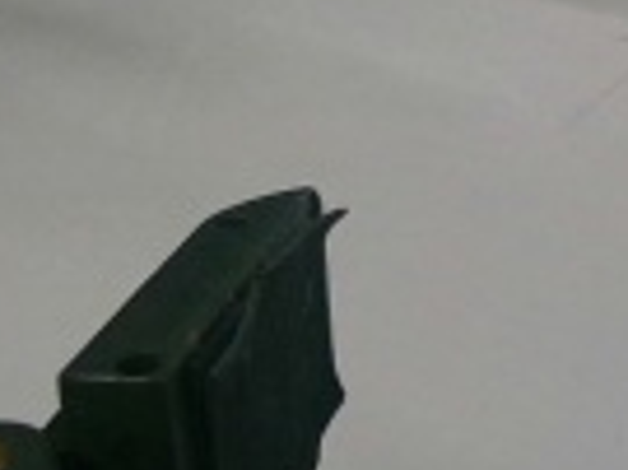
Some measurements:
Q1. Who's closer to the camera, the spot at <611, 467> or the spot at <332, 53>?
A1. spot at <611, 467>

Q2. What's the spatial distance between the spot at <72, 174> and the spot at <104, 174>? (Unit: m) Just the number.
A2. 0.009

Q3. how far is it the spot at <109, 34> to the spot at <346, 95>
(Unit: m) Just the number.
A3. 0.099

Q4. Report the depth value at the spot at <346, 95>. (Unit: m) Just the number.
A4. 0.277

Q5. Guess how far the spot at <104, 174> is from the lens. (Unit: m) Just the number.
A5. 0.273

